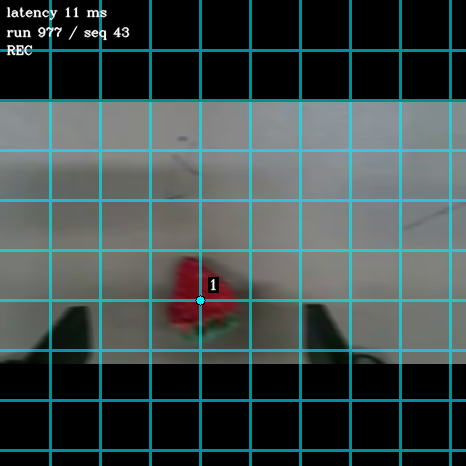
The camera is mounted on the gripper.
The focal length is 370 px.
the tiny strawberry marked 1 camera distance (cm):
16.2
